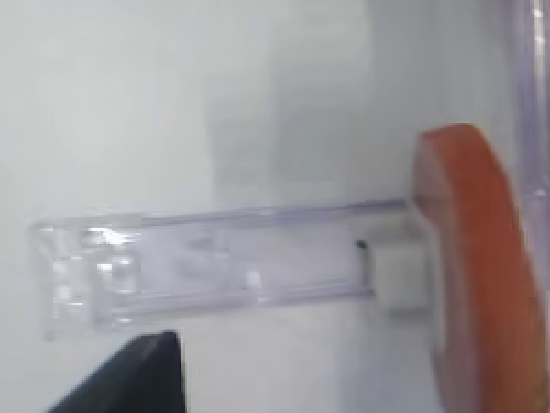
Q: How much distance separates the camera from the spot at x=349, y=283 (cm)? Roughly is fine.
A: 32 cm
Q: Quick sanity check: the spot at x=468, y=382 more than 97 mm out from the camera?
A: yes
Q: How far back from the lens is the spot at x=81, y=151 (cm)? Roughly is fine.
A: 31 cm
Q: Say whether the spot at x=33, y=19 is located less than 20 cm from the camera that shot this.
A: no
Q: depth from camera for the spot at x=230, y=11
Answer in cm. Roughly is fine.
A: 30 cm
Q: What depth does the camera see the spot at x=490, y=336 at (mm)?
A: 218 mm
